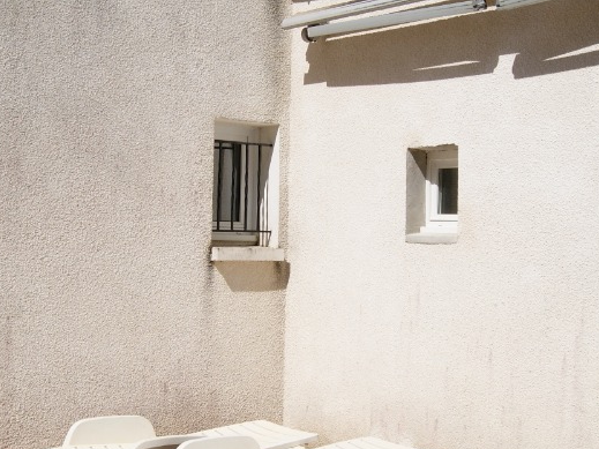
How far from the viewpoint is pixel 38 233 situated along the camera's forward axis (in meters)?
7.21

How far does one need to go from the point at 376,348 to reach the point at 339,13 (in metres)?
2.42

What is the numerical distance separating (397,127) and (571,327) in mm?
1981

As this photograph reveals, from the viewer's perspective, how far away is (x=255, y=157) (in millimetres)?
8581

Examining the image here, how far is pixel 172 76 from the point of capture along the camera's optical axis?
7894mm

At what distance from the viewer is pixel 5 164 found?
7.07m

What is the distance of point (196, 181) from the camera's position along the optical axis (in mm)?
8028

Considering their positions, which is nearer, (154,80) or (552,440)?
(552,440)

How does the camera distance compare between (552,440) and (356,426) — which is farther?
(356,426)

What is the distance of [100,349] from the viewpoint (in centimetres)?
750

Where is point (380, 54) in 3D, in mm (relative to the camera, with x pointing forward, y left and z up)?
(7676, -572, 1203)

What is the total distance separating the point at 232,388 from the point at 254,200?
1508 mm

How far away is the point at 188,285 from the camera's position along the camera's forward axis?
7.96 metres

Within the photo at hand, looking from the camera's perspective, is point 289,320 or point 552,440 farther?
point 289,320

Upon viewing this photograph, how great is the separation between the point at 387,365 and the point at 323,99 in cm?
208

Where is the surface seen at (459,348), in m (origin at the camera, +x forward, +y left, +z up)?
(6.99, -1.04, -0.80)

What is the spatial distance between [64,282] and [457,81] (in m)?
2.97

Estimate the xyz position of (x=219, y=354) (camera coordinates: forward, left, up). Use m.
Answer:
(8.10, 0.60, -0.98)

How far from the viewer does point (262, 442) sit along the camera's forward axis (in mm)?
6937

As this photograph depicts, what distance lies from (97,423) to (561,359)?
2.88 meters

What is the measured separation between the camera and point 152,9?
25.5 feet
